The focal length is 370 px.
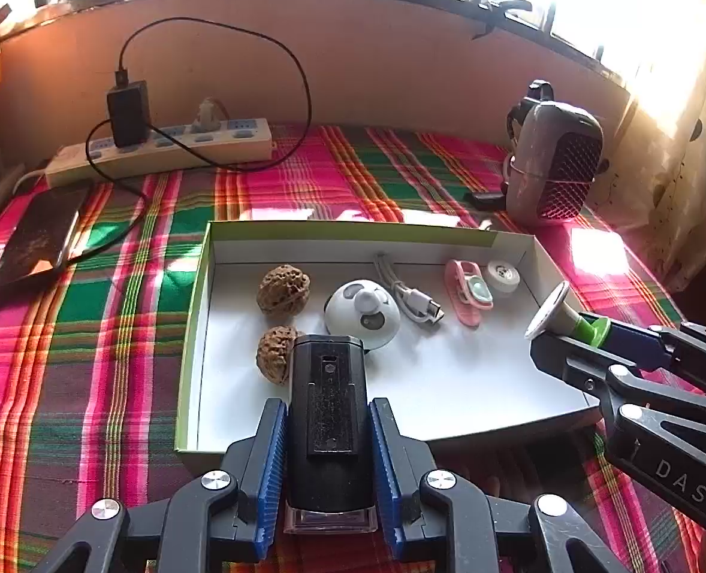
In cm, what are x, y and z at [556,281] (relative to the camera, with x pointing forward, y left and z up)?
(24.2, -14.9, 0.6)

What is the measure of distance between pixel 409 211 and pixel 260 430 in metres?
0.26

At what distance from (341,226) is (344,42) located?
32.6cm

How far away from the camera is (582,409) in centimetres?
15.7

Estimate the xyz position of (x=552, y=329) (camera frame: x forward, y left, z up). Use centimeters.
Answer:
(14.6, -8.9, -1.7)

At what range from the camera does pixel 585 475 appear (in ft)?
0.54

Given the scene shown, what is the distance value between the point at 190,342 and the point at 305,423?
84mm

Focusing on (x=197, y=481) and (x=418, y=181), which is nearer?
(x=197, y=481)

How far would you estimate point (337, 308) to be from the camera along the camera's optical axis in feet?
0.68

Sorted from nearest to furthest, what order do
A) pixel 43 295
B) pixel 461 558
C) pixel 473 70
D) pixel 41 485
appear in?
1. pixel 461 558
2. pixel 41 485
3. pixel 43 295
4. pixel 473 70

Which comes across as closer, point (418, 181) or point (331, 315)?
point (331, 315)

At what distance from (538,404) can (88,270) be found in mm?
319

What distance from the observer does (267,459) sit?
0.270 feet

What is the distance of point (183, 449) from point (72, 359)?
116 mm

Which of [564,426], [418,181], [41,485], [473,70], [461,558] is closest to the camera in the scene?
[461,558]

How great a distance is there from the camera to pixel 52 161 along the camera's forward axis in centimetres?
29.6

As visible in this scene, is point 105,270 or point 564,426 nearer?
point 564,426

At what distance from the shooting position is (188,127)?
0.36m

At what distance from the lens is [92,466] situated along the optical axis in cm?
12.9

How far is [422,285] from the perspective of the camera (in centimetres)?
25.4

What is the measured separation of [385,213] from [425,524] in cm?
27.4

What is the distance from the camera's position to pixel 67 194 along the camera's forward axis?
27.1 cm

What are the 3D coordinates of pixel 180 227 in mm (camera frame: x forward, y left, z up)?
(265, 134, 48)
